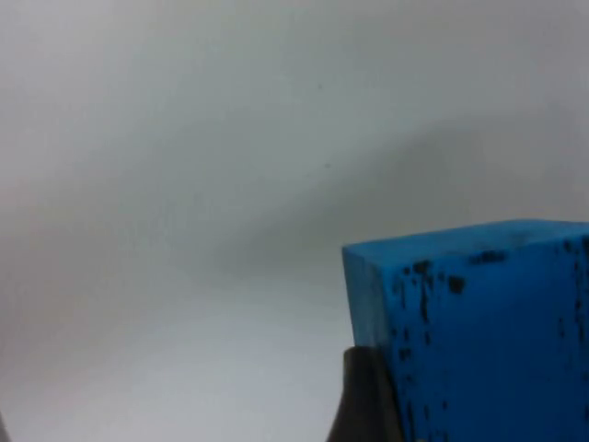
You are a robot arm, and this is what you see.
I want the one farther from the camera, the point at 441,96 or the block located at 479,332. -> point at 441,96
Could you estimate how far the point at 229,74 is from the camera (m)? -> 0.223
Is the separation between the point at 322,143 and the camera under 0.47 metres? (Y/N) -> Y.
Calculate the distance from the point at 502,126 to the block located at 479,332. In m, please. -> 0.149
